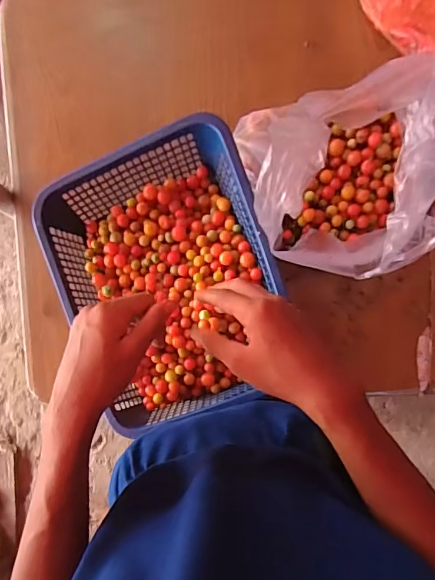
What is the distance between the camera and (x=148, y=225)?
26.53 inches

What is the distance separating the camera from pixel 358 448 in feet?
1.085

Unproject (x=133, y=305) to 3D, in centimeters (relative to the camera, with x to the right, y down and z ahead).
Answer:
(-7.2, 1.9, 37.6)

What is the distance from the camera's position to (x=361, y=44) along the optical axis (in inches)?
28.13

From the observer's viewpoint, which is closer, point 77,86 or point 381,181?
point 381,181

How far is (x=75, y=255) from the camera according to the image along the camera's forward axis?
2.165 ft

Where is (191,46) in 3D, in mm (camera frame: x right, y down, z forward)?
(-43, -314, 738)

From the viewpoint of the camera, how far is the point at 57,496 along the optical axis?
0.314 metres

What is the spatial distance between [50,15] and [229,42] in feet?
0.881

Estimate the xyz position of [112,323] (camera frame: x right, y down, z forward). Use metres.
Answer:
(-0.087, 0.032, 0.357)

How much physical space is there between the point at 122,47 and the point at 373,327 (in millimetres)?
543

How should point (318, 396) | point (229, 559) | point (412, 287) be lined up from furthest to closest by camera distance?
1. point (412, 287)
2. point (318, 396)
3. point (229, 559)

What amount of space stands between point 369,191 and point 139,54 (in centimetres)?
38.6

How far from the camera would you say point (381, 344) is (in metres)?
0.650

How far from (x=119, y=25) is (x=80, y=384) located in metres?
0.603

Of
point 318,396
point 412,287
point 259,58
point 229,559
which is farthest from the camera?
point 259,58

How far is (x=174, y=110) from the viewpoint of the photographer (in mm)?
737

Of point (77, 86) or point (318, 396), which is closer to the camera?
point (318, 396)

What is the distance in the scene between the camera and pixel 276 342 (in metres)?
0.357

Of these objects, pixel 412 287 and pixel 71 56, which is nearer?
pixel 412 287

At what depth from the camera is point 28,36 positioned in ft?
2.503

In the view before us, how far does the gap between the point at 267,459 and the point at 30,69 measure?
2.247 feet

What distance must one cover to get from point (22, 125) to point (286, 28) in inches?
15.73
